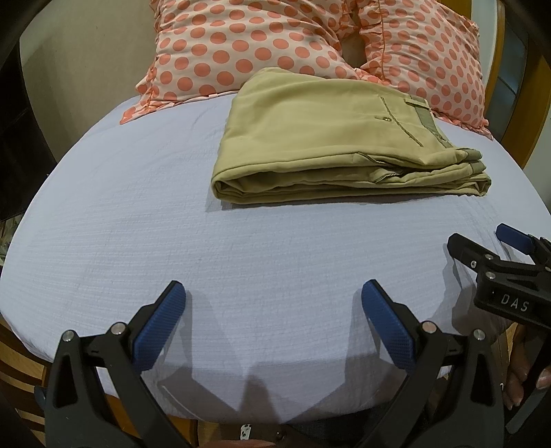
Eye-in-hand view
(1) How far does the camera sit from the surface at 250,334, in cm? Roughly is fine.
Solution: 10 centimetres
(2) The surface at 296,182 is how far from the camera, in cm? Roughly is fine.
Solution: 15 centimetres
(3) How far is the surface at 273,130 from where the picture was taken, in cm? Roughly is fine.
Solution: 19 centimetres
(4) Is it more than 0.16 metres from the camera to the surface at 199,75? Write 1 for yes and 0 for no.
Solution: 1
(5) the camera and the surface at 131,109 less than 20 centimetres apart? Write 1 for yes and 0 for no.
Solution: 0
